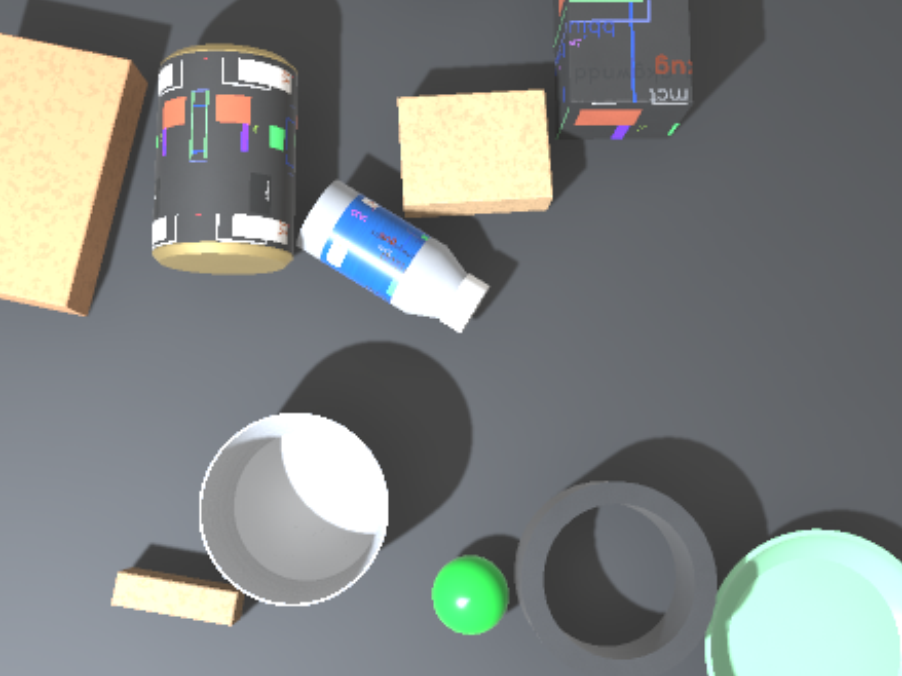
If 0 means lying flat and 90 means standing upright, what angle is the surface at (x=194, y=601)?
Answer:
0 degrees
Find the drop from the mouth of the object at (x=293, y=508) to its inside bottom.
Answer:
71 mm
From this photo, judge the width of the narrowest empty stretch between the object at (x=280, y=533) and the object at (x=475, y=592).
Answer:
36 mm
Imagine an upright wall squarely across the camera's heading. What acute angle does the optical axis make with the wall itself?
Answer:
7 degrees
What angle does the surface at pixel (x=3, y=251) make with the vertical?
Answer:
90 degrees
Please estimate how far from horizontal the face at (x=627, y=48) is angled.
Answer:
0 degrees
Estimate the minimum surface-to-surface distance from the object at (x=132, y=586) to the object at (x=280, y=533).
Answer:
11 mm
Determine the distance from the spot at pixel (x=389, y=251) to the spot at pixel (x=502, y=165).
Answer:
78 mm
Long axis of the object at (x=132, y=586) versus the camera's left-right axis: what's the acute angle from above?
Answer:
9 degrees
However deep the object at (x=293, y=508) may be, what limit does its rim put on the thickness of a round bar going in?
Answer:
90 mm
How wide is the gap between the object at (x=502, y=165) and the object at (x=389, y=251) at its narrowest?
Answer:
5 mm
